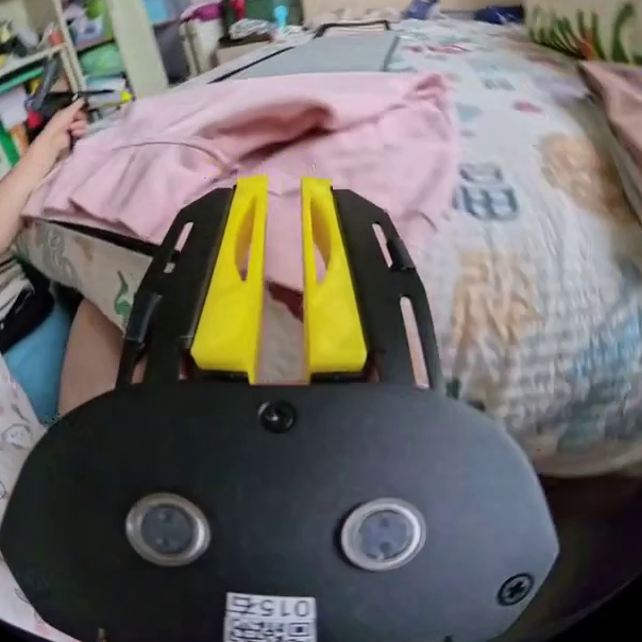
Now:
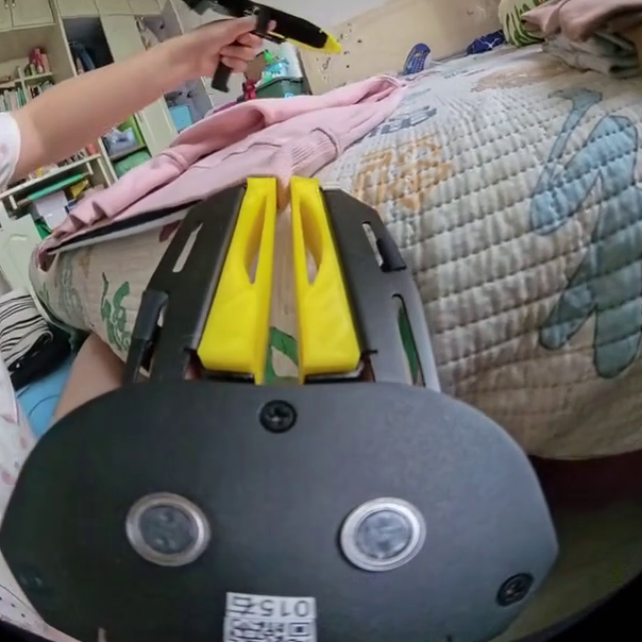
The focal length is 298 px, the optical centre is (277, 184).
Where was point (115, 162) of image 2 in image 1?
[81, 54]
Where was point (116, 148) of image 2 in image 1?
[83, 38]
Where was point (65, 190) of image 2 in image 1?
[25, 85]
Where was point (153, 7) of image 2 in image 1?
out of view
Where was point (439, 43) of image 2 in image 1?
out of view
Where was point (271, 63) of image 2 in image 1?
out of view
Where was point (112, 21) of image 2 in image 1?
out of view
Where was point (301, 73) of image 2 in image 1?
out of view
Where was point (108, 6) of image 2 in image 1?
out of view
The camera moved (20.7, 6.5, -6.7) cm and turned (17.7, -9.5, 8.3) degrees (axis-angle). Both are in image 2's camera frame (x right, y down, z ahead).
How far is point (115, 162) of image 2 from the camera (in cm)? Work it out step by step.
Same point in image 1: (81, 54)
Lens distortion: too large to triangulate
Estimated depth ≈ 351.6 cm
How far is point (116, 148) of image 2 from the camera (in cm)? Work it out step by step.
Same point in image 1: (83, 38)
Lens distortion: too large to triangulate
Estimated depth ≈ 347.6 cm
